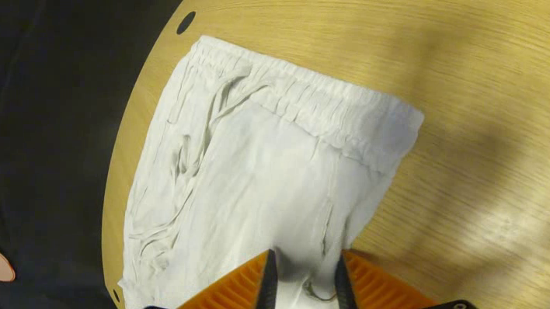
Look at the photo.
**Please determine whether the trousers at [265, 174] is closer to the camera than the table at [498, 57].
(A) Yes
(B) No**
B

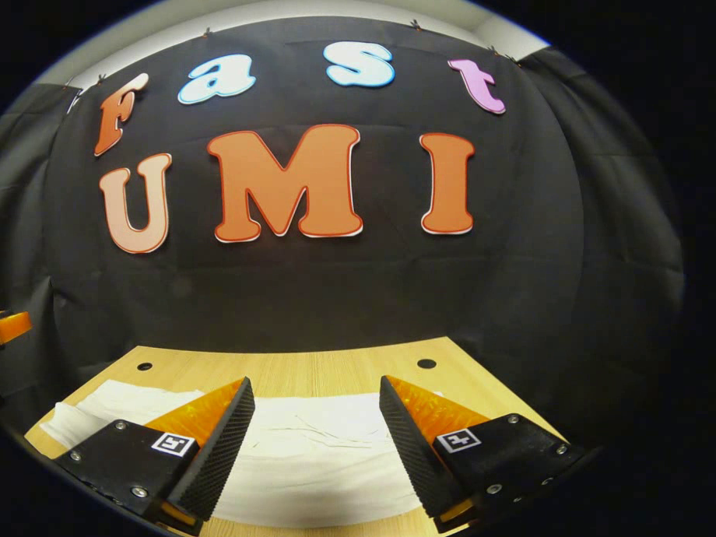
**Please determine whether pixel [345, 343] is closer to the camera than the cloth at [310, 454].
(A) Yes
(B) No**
B

